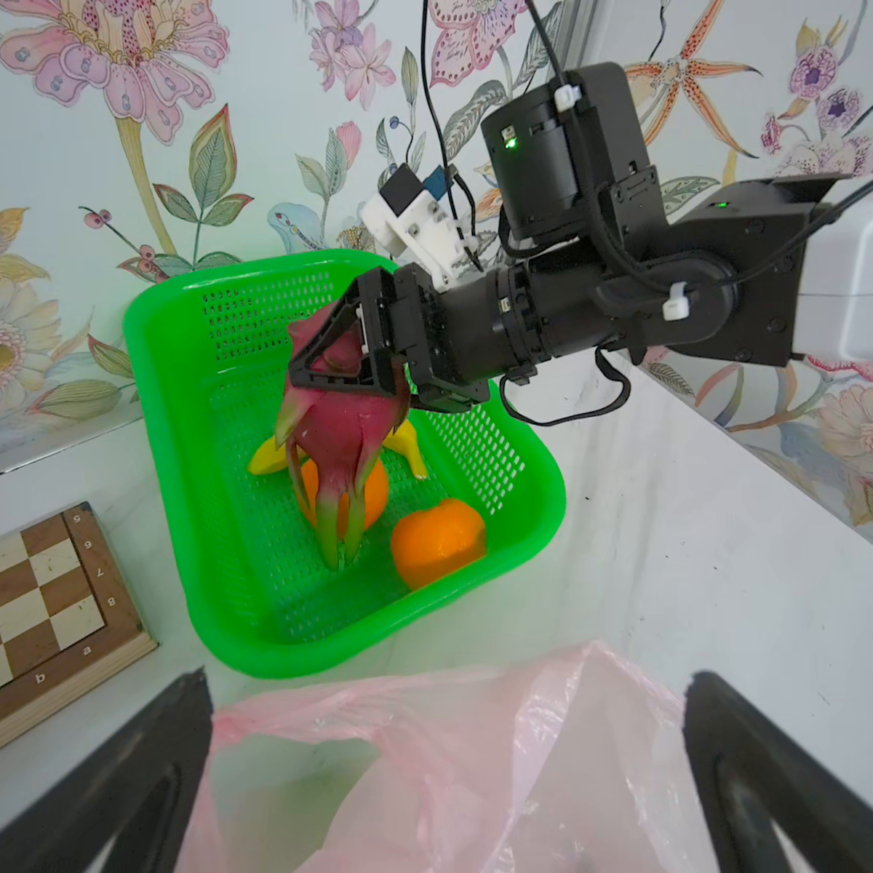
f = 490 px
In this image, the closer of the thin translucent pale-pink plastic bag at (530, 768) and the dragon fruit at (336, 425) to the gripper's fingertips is the thin translucent pale-pink plastic bag.
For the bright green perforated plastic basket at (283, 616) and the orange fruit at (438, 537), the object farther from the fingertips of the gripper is the bright green perforated plastic basket.
